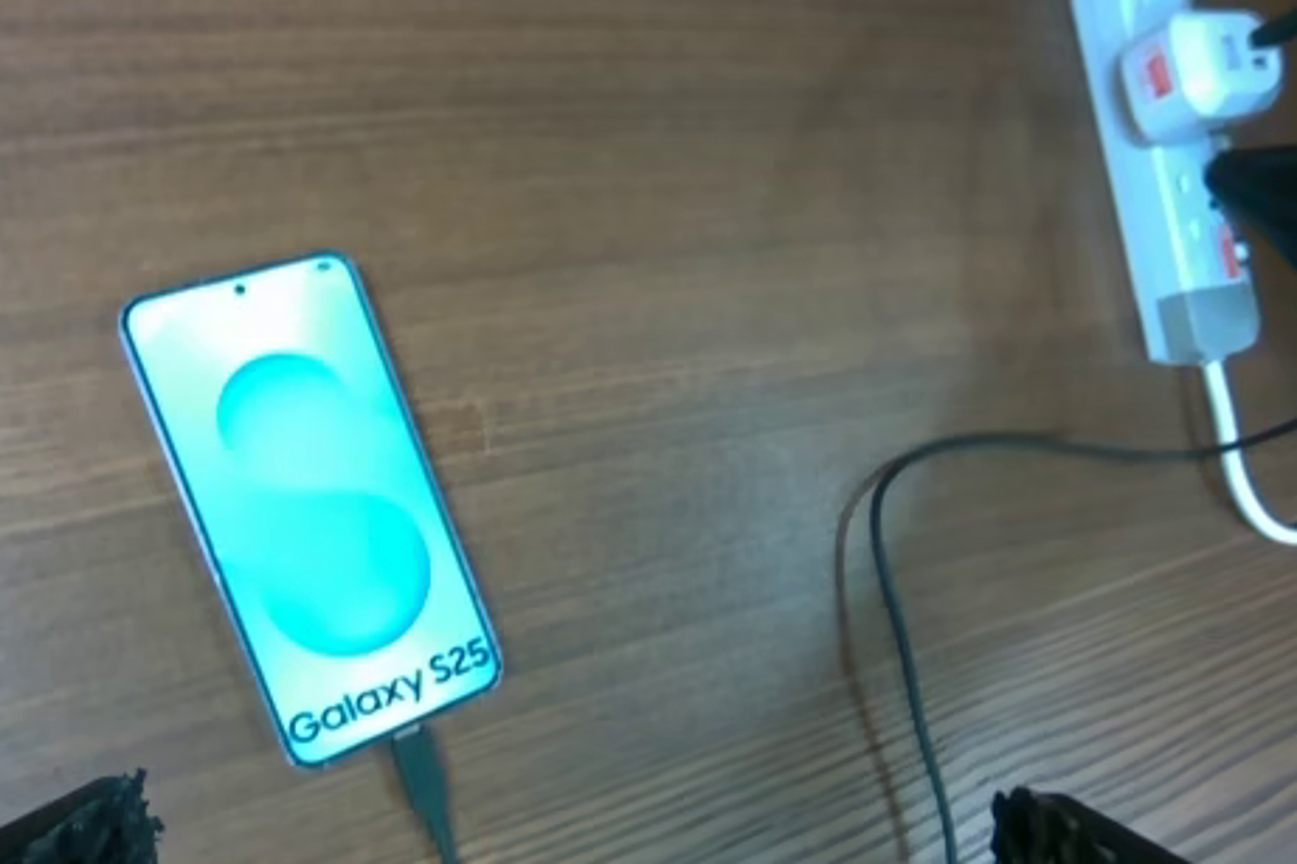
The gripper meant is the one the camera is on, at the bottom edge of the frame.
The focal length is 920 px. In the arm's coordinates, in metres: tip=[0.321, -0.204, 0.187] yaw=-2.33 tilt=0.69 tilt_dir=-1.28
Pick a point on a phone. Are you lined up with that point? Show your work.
Phone: at (251, 347)
Where the gripper would land if lowered straight down: (343, 699)
Gap right in the image ~ -0.031 m
Gap up in the image ~ 0.103 m
Image right, in the arm's axes = (cos(yaw), sin(yaw)) = (cos(-2.33), sin(-2.33)) = (-0.688, -0.725)
Image up, in the arm's axes = (-sin(yaw), cos(yaw)) = (0.725, -0.688)
Move = gap right * image right + gap up * image up = -0.031 * (-0.688, -0.725) + 0.103 * (0.725, -0.688) = (0.096, -0.048) m
Target = tip + move = (0.321, -0.204) + (0.096, -0.048) = (0.417, -0.252) m
Distance to move = sqrt(0.096**2 + (-0.048)**2) = 0.107 m
Lined up (within 0.02 m)? 0.107 >= 0.02, so no
